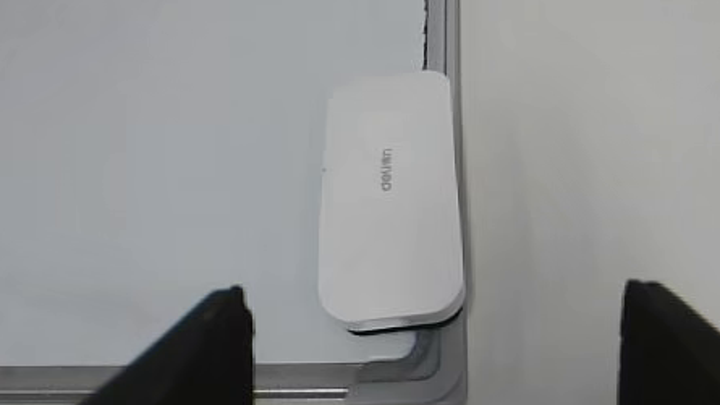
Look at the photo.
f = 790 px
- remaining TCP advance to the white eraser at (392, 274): 172 mm
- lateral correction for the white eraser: Left
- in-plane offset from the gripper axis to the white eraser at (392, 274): 13 mm to the left and 95 mm down
